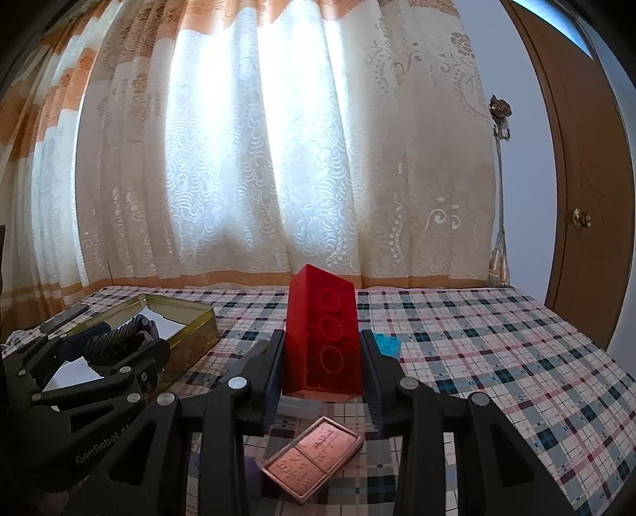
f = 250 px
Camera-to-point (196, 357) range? 27.4 cm.
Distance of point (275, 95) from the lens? 38.7 cm.
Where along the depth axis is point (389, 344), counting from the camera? 24.5 cm.
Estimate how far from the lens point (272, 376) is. 8.1 cm.
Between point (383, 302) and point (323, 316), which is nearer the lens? Point (323, 316).
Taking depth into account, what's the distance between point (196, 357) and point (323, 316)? 24.8 cm.
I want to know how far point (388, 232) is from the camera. 47.2 cm.
